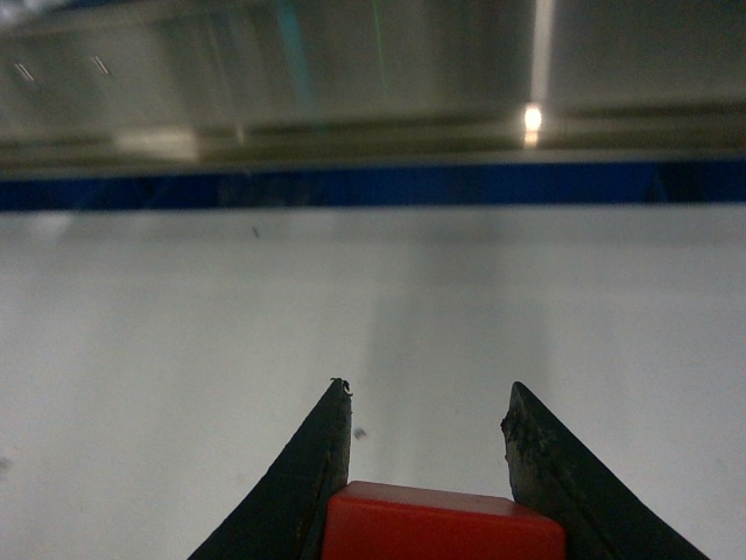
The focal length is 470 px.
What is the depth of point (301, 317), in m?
0.365
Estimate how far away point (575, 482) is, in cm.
7.1
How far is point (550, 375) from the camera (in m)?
0.298
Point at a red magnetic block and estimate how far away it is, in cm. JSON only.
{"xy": [381, 522], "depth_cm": 6.5}
